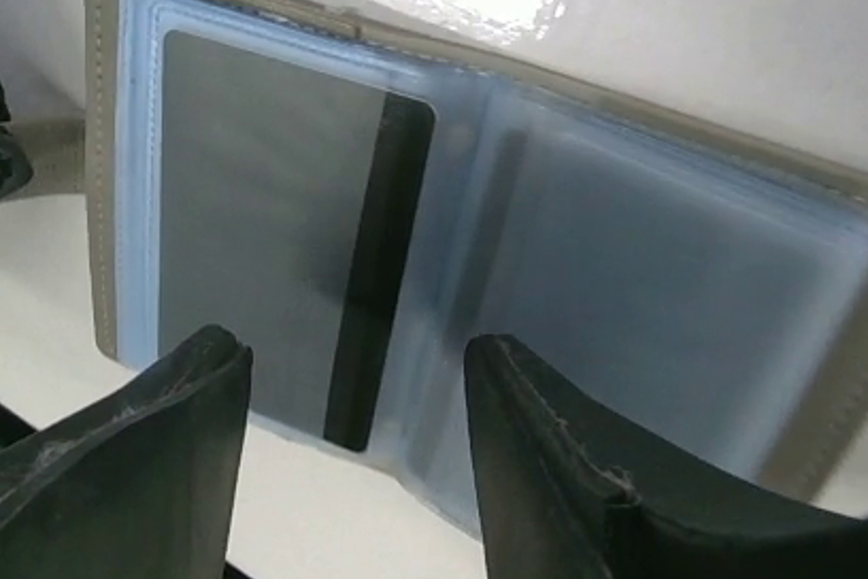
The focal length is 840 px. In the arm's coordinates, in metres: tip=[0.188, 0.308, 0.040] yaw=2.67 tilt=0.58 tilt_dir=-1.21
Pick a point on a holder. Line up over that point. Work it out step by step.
Holder: pixel (694, 267)
Spot straight below the gripper: (392, 300)
Offset right in the picture: about 0.052 m
Offset up in the picture: about 0.021 m
Picture right, in the arm's axes = (cos(yaw), sin(yaw)) = (cos(2.67), sin(2.67)) = (-0.891, 0.454)
Picture up, in the arm's axes = (-sin(yaw), cos(yaw)) = (-0.454, -0.891)
Move = offset right * picture right + offset up * picture up = 0.052 * (-0.891, 0.454) + 0.021 * (-0.454, -0.891) = (-0.056, 0.005) m
New position = tip + move = (0.188, 0.308) + (-0.056, 0.005) = (0.132, 0.313) m
Distance to move = sqrt((-0.056)^2 + 0.005^2) = 0.056 m
Lined up already (within 0.02 m)? 0.056 >= 0.02, so no
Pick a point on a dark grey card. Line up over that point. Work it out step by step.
Dark grey card: pixel (264, 224)
Spot straight below the gripper: (392, 300)
Offset right in the picture: about -0.028 m
Offset up in the picture: about 0.011 m
Picture right, in the arm's axes = (cos(yaw), sin(yaw)) = (cos(2.67), sin(2.67)) = (-0.891, 0.454)
Picture up, in the arm's axes = (-sin(yaw), cos(yaw)) = (-0.454, -0.891)
Move = offset right * picture right + offset up * picture up = -0.028 * (-0.891, 0.454) + 0.011 * (-0.454, -0.891) = (0.020, -0.023) m
New position = tip + move = (0.188, 0.308) + (0.020, -0.023) = (0.208, 0.285) m
Distance to move = sqrt(0.020^2 + (-0.023)^2) = 0.030 m
Lined up already (within 0.02 m)? 0.030 >= 0.02, so no
